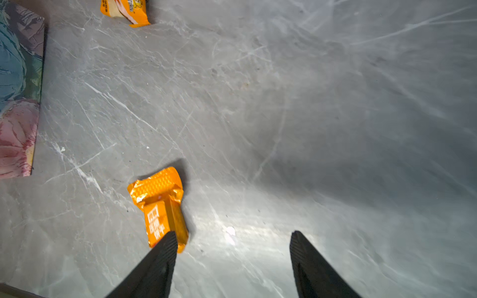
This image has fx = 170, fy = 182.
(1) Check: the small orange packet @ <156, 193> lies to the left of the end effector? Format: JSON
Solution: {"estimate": true}
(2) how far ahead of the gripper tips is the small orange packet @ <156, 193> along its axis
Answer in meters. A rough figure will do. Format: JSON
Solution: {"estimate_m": 0.08}
